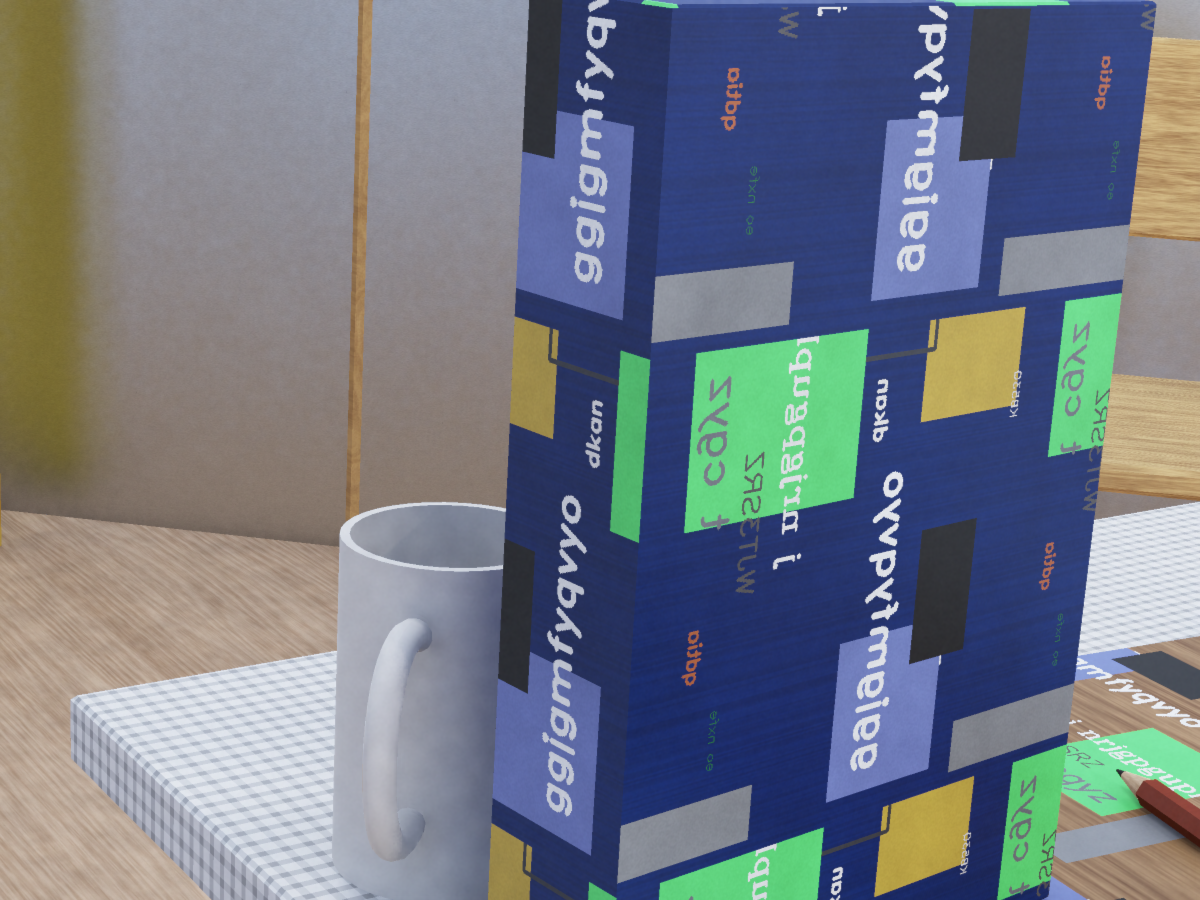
Checking: how far is the mug at (439, 690) from my camera right now? 26 in
Guess how far point (45, 460) is from the lens. 130 in
I'd like to know which is nearer the camera: point (810, 99) or point (5, 243). point (810, 99)
I want to know how far point (854, 359) is from the camera. 23 in
Point (166, 271) nearer to the lens than point (681, 843)? no
Looking at this photo, what's the depth of point (681, 604)? 22 in
How far is the mug at (439, 690) away from point (166, 271)? 103 in
For the log: distance between point (810, 99) and point (45, 460)? 114 in
